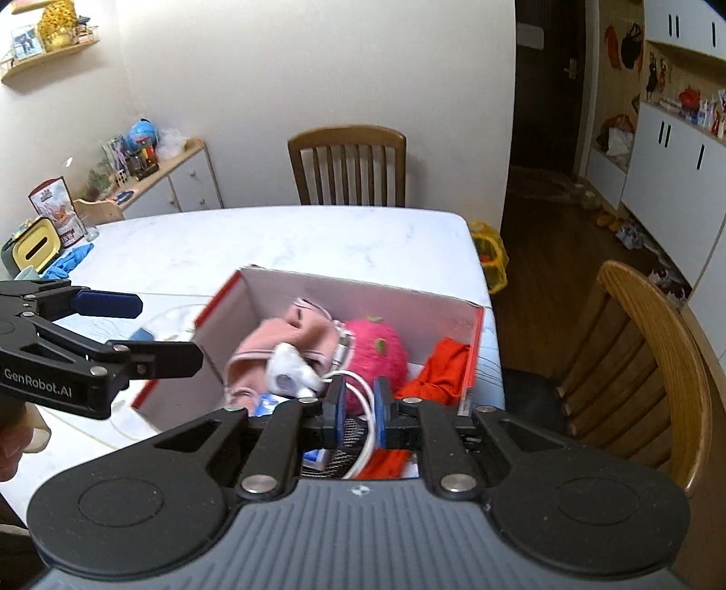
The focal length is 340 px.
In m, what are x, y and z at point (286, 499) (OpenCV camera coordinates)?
(-0.013, 0.033, 0.048)

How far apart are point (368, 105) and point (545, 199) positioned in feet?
5.483

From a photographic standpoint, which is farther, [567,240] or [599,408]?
[567,240]

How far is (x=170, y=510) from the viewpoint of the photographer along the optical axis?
39 mm

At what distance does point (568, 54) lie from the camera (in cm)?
168.3

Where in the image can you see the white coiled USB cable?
(363,400)

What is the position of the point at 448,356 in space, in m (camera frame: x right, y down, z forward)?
(0.075, 0.049, 0.288)

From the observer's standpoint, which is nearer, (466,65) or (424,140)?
(466,65)

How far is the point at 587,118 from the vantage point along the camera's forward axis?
6.329 ft

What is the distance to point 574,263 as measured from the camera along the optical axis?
5.143 ft

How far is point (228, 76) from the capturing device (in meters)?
0.981

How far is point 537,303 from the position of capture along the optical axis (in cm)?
137.5

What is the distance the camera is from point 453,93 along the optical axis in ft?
3.155

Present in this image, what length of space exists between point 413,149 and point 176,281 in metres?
0.938

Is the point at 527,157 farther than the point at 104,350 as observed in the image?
Yes

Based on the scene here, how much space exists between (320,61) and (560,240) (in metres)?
1.589

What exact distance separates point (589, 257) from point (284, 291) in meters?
1.864

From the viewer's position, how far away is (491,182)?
45.91 inches
